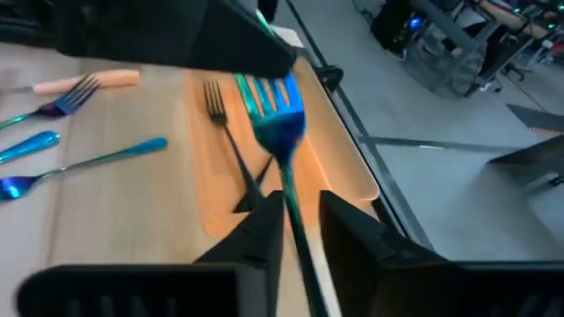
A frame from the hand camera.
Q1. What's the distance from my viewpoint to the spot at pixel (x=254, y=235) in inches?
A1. Estimated at 2.8 in.

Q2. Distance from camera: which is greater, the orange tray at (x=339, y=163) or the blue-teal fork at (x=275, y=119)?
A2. The orange tray is further away.

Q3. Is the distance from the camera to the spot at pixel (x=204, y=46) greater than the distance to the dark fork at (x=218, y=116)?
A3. No

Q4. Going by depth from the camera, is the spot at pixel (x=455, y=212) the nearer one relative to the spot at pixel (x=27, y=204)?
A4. No

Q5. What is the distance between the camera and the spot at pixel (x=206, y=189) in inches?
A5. 12.5 in, roughly.

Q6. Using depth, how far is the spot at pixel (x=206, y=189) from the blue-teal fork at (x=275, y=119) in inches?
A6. It comes to 8.4 in.

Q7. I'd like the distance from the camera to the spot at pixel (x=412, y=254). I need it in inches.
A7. Its depth is about 2.4 in.

